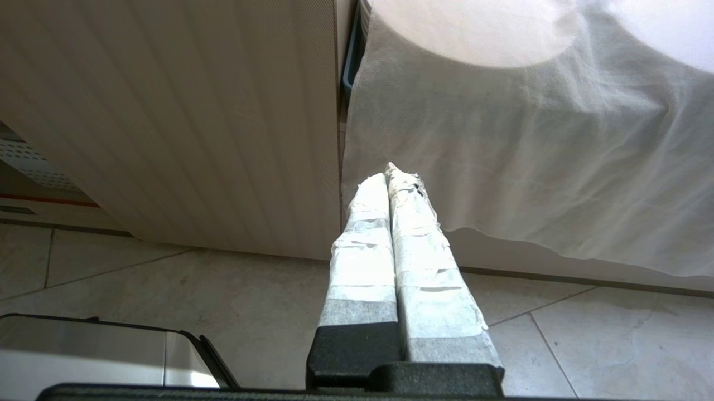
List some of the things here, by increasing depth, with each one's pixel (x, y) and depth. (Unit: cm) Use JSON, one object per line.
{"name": "white fabric curtain", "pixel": [585, 129], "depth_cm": 35.6}
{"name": "white perforated basket", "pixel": [19, 155], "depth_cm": 61.4}

